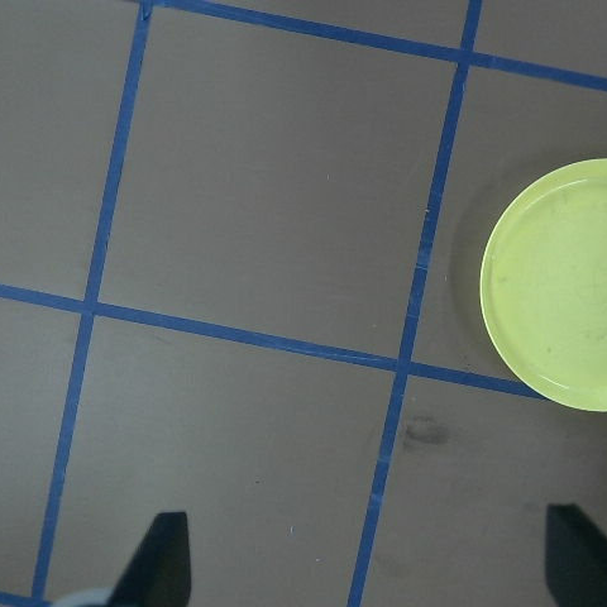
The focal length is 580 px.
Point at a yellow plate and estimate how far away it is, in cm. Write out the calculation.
Location: (601, 283)
Opposite edges: (600, 159), (600, 410)
Size in the image = 410 - 159 = 251 px
Physical size ≈ 18.6 cm
Distance = focal length × physical size / size in the image = 580 × 18.6 / 251 = 43.0 cm
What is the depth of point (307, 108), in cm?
44.0
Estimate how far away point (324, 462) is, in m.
0.451
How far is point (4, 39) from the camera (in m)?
0.437
